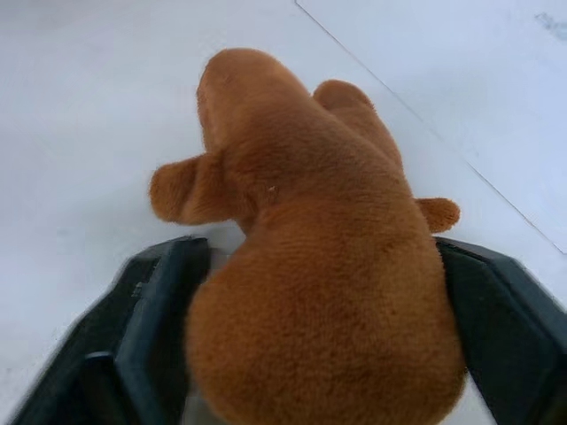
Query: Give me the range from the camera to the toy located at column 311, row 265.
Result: The toy located at column 311, row 265 lies at roughly 6.8 centimeters from the camera.
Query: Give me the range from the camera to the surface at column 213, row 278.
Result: The surface at column 213, row 278 lies at roughly 7.1 centimeters from the camera.
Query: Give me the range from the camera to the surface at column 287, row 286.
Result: The surface at column 287, row 286 lies at roughly 6.6 centimeters from the camera.
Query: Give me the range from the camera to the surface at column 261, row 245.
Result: The surface at column 261, row 245 lies at roughly 7.4 centimeters from the camera.
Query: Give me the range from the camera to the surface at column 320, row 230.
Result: The surface at column 320, row 230 lies at roughly 7.2 centimeters from the camera.
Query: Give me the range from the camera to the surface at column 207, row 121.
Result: The surface at column 207, row 121 lies at roughly 10.3 centimeters from the camera.
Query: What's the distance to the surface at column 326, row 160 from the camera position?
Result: From where the picture was taken, the surface at column 326, row 160 is about 8.2 centimeters away.
